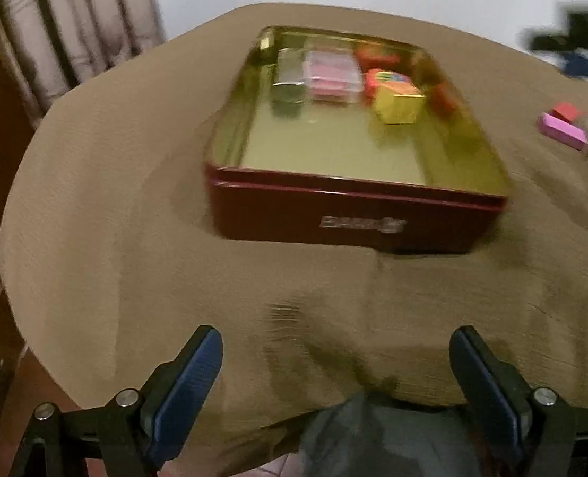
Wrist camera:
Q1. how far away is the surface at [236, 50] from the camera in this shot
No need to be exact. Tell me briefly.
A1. The range from the camera to the surface at [236, 50] is 0.38 m.

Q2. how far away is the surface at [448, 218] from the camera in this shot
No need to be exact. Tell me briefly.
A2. The range from the camera to the surface at [448, 218] is 0.16 m.

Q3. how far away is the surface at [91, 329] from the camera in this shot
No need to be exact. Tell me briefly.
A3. The range from the camera to the surface at [91, 329] is 0.20 m.

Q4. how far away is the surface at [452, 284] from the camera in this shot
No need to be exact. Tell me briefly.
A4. The range from the camera to the surface at [452, 284] is 0.18 m.

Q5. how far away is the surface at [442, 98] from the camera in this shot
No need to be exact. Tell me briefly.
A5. The range from the camera to the surface at [442, 98] is 0.25 m.

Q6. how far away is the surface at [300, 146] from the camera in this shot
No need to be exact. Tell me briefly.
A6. The range from the camera to the surface at [300, 146] is 0.25 m.

